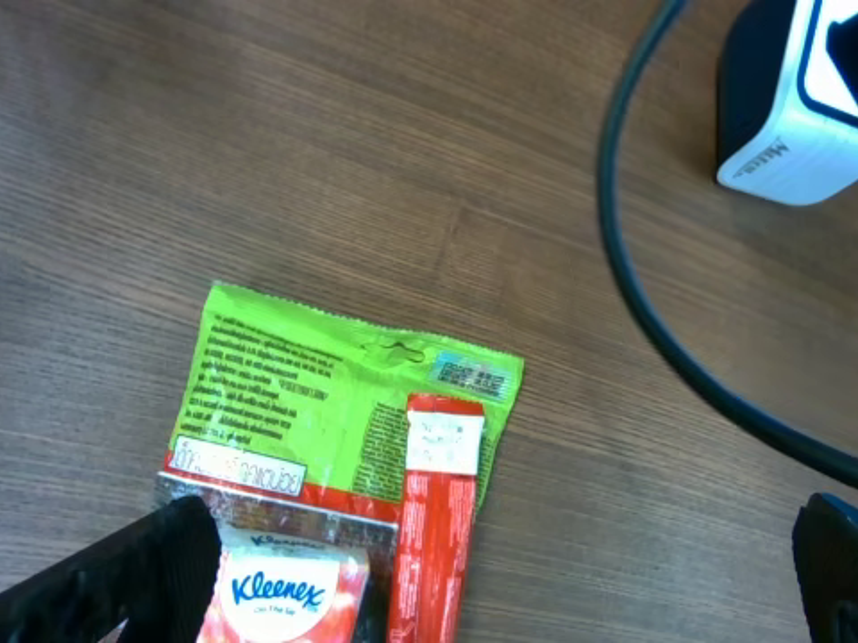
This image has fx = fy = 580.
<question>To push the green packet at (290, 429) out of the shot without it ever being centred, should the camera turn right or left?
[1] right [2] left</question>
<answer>1</answer>
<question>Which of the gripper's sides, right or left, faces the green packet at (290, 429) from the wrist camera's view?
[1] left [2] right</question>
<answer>1</answer>
